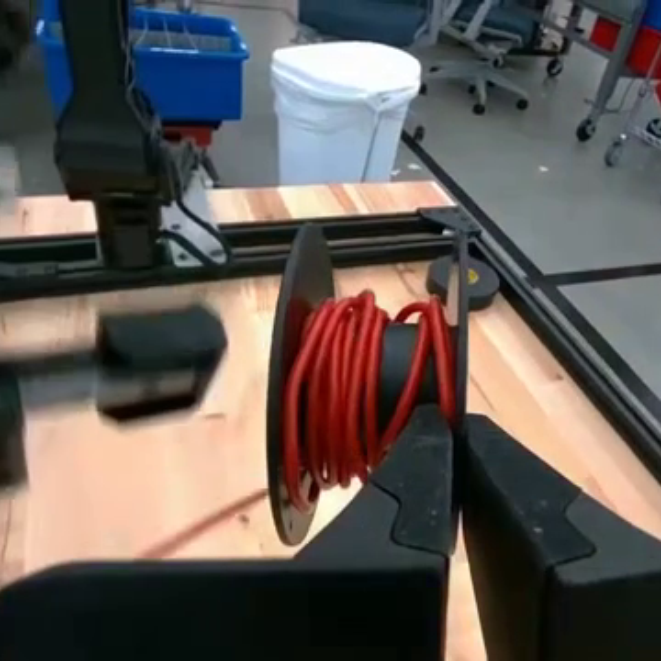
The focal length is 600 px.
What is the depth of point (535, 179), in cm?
285.9
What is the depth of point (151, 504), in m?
0.39
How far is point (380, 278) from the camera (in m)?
0.64
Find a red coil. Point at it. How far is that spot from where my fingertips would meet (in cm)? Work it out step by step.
Where the fingertips would meet: pixel (457, 434), depth ≈ 10.9 cm
Red coil: pixel (336, 447), depth ≈ 12.4 cm
Forward = object depth - fingertip depth = 12.4 - 10.9 = 1.5 cm
Right of the fingertips ≈ -2.4 cm
Down from the fingertips ≈ 0.5 cm
Total distance = sqrt(forward^2 + right^2 + down^2) = sqrt(1.5^2 + (-2.4)^2 + 0.5^2) = 2.9 cm
